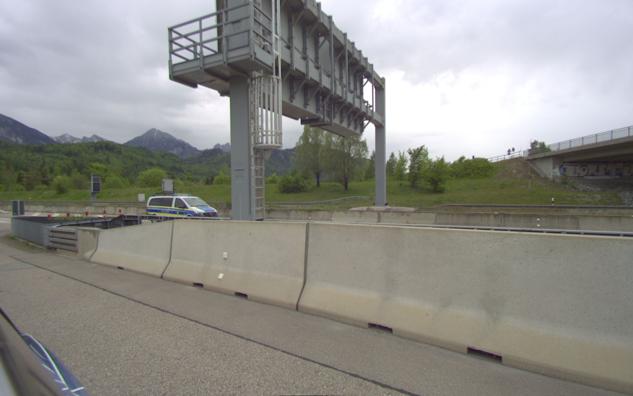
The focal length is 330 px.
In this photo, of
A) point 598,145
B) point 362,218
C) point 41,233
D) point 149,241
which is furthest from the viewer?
point 598,145

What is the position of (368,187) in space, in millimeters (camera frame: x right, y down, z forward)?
(9623, -1524, 55274)

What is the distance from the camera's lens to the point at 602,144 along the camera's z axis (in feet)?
133

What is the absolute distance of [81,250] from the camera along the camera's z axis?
9400 mm

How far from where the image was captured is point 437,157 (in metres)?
48.9

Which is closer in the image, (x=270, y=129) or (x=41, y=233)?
(x=270, y=129)

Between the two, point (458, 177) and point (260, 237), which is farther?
point (458, 177)

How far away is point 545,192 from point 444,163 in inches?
494

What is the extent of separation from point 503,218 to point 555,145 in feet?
136

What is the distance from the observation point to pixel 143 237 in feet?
24.0

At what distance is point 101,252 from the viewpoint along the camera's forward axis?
27.7 ft

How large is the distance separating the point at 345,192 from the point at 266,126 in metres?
43.0

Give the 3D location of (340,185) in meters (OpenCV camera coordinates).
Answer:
(5.23, -1.98, 60.06)

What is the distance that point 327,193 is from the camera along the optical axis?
2052 inches

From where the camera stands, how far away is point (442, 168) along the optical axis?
47647 mm

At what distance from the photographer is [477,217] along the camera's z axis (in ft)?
63.0

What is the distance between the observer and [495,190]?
48756mm

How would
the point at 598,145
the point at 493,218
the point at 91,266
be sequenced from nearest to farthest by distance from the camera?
the point at 91,266, the point at 493,218, the point at 598,145

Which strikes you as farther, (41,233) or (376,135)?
(376,135)

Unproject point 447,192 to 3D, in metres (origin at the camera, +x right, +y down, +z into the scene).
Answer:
(20.74, -0.71, 50.30)

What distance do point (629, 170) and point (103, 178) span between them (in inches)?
3792

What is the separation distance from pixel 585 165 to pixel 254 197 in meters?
59.5

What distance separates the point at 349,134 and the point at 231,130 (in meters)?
11.5
